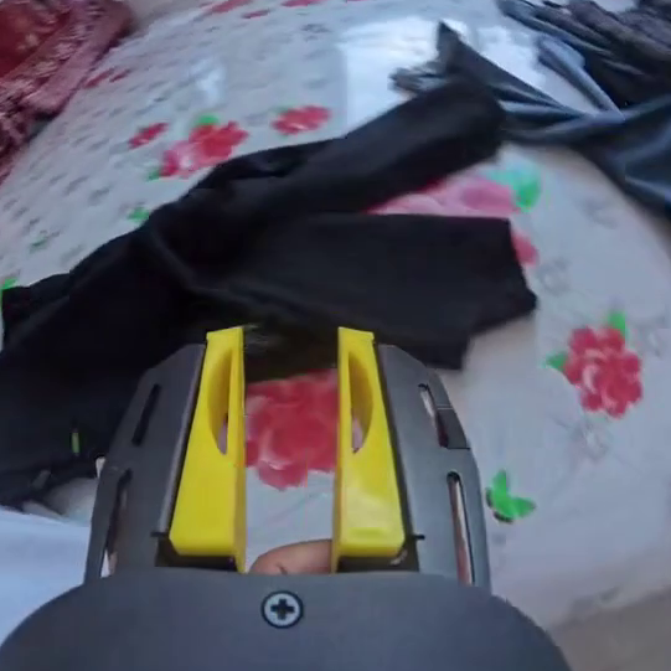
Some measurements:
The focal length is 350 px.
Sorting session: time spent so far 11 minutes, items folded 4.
For the log: distance between the spot seen at (293, 256) and the surface at (81, 73)?

It's about 124.9 cm.

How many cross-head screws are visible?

Just one

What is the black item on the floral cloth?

It is a black piece of clothing that looks like trousers.

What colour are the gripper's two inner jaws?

The inner jaws are yellow.

Please report the distance between the lens and the surface at (480, 124).

30.6 cm, roughly.

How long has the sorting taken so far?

It has taken 11 minutes so far.

From this vantage point, how far off is the spot seen at (293, 256)?

It's 27.4 cm away.

